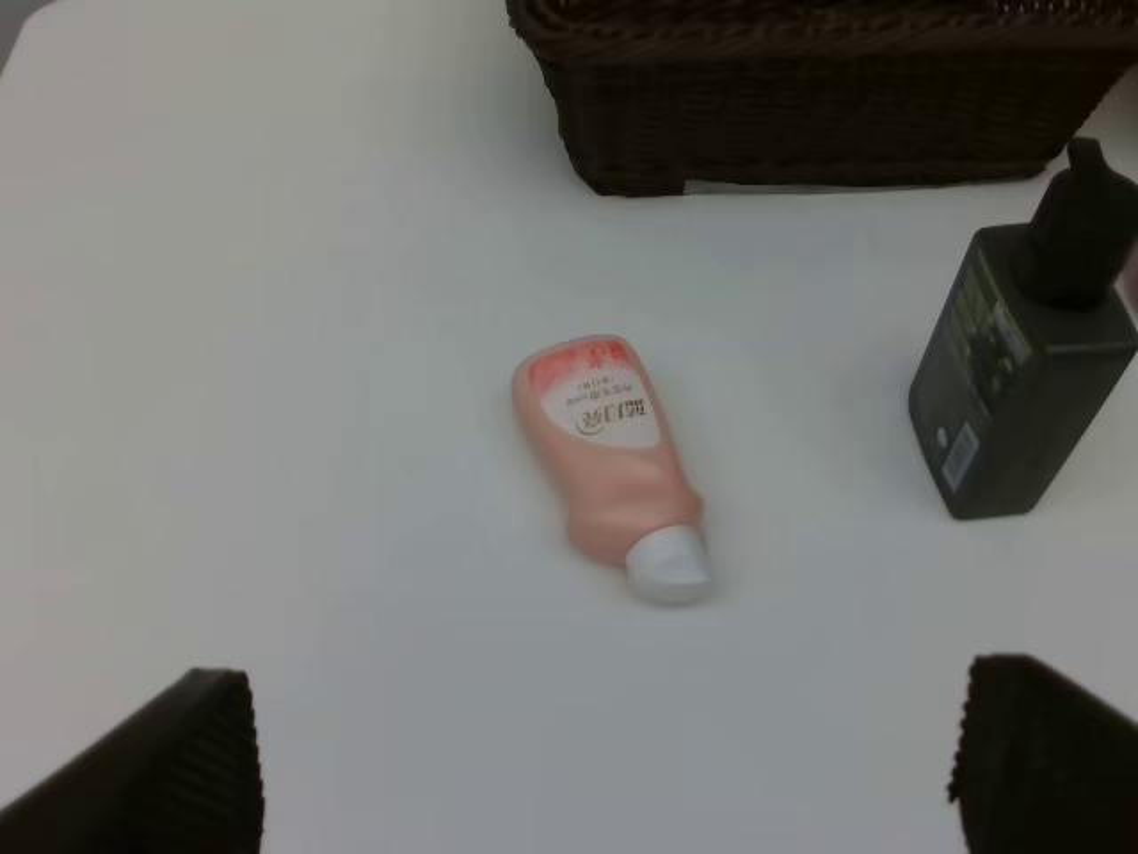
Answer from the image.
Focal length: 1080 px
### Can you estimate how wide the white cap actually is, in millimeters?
about 28 mm

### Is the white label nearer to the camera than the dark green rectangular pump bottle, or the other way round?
the dark green rectangular pump bottle

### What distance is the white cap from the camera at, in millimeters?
about 379 mm

